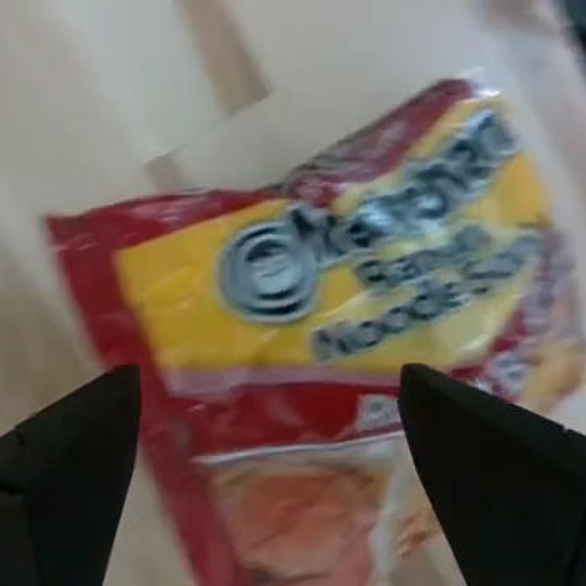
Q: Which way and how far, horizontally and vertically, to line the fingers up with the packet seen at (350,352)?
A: right: 0.017 m, then up: 0.007 m
